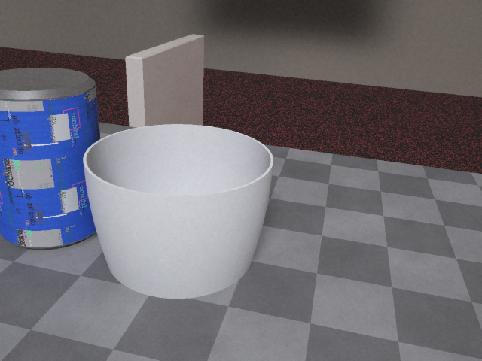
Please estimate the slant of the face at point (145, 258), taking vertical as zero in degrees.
8

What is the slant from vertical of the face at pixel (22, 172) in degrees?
0

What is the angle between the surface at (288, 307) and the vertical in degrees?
90

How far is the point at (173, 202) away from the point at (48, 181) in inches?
4.0

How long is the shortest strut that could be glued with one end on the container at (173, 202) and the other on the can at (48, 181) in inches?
0.2

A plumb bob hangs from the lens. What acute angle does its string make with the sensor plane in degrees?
25

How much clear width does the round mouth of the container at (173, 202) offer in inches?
4.5

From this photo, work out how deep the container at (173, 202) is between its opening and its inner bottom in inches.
2.8

